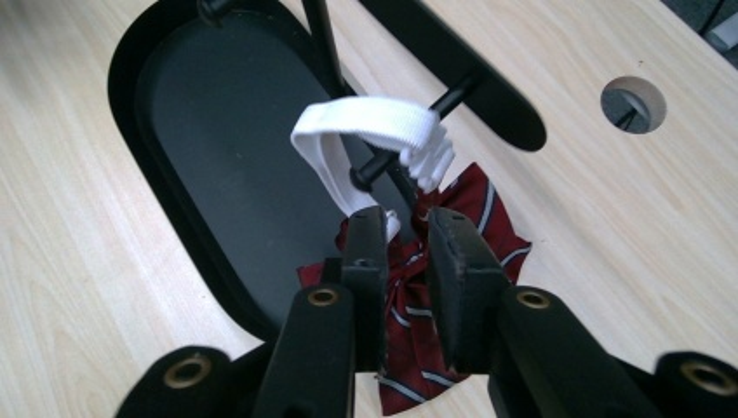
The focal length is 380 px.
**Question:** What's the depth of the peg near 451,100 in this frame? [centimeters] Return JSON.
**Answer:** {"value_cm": 10.4}

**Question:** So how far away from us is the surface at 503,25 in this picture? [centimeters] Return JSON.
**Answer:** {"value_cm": 31.0}

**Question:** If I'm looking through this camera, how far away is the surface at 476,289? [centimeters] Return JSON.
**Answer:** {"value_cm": 7.4}

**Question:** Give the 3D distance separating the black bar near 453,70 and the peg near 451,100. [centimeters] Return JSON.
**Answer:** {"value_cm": 0.8}

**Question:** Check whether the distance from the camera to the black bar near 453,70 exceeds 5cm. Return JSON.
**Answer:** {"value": true}

